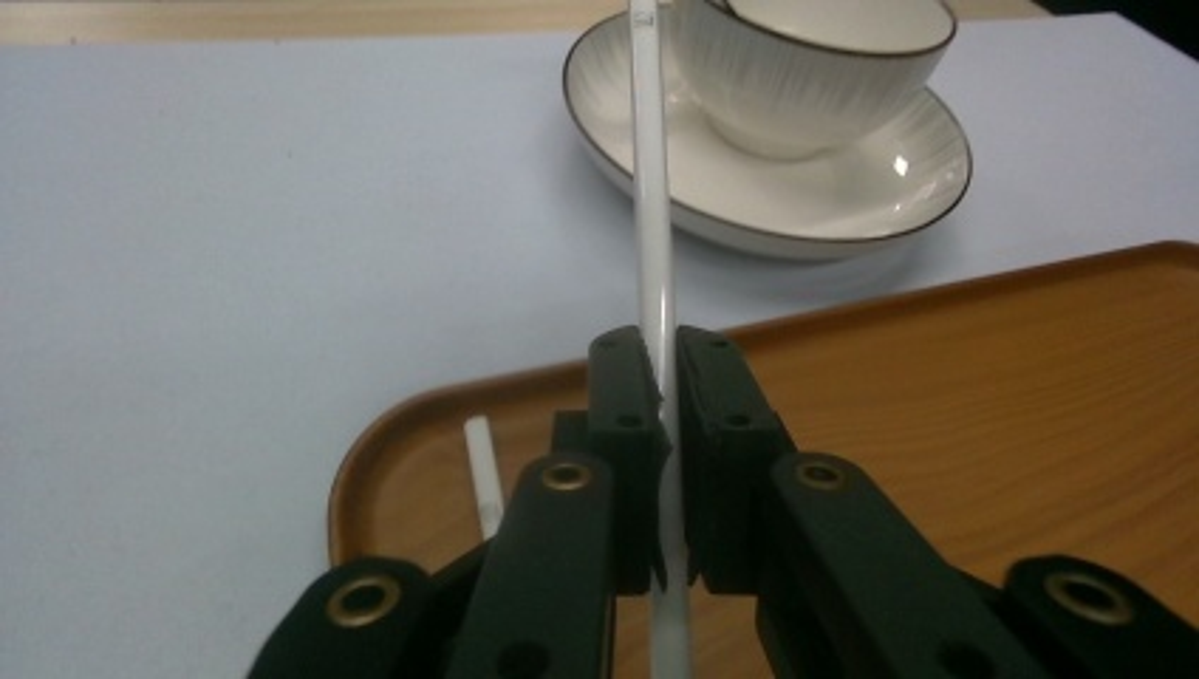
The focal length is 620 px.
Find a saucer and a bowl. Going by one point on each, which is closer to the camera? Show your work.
Saucer: at (849, 199), depth: about 26.9 cm
Bowl: at (813, 66), depth: about 21.6 cm
Depths: 21.6 < 26.9
Closer: bowl
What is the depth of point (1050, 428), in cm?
20.8
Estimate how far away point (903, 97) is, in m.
0.236
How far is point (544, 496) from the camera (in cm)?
6.6
